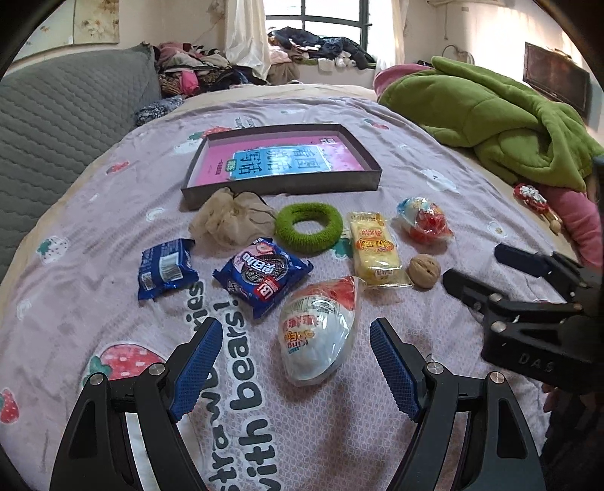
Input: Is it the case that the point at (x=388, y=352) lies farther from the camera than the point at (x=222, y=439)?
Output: No.
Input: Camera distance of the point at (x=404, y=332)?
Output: 17.0 centimetres.
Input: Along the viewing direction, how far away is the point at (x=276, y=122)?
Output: 54.9 centimetres.
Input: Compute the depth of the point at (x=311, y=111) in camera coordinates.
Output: 59.7 centimetres.
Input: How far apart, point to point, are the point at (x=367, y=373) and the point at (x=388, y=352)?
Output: 7.0 centimetres.
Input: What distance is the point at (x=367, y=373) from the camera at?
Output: 14.8 centimetres.
